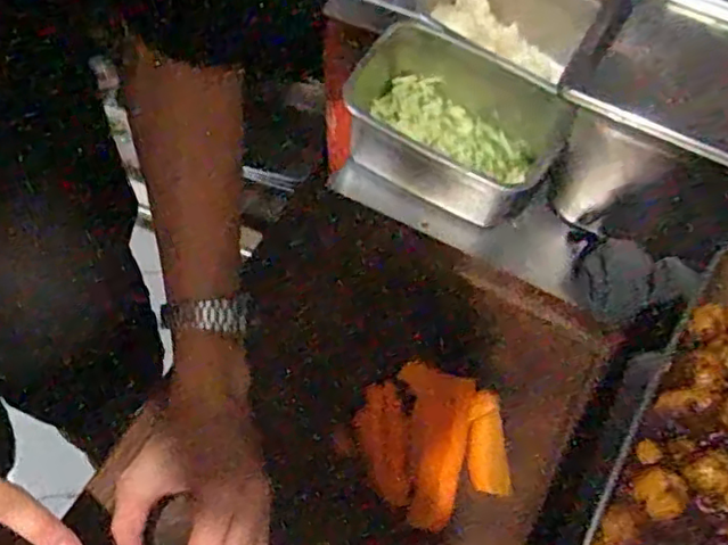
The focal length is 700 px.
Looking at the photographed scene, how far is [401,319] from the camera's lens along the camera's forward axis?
0.529m

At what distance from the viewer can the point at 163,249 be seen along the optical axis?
17.98 inches

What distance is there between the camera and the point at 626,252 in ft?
2.059

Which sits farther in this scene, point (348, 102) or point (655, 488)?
point (348, 102)

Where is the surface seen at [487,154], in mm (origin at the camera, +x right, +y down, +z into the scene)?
(118, -110, 716)

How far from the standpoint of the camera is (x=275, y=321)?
48.4cm

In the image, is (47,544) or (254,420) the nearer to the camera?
(47,544)

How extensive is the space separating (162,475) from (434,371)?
0.690 ft

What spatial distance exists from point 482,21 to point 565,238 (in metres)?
0.254

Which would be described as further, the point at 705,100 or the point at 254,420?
the point at 705,100

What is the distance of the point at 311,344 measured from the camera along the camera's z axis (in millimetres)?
496

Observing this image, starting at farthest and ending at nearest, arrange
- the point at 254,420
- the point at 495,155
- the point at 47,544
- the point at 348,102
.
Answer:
1. the point at 495,155
2. the point at 348,102
3. the point at 254,420
4. the point at 47,544

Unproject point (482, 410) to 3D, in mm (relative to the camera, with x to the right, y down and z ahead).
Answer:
(85, 103, 506)

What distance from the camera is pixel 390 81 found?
72.4cm

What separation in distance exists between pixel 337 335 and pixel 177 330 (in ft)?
0.384

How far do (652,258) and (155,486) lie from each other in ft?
1.441

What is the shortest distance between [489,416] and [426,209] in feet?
0.832

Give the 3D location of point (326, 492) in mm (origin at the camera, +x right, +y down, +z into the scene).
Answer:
(-26, 150, 456)

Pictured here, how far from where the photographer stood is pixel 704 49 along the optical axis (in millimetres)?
669

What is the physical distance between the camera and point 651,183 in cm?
59.8

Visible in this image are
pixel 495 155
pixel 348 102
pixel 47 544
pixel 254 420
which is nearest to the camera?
pixel 47 544

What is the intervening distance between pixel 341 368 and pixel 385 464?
7.7 cm

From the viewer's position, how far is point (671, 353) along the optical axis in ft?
1.442
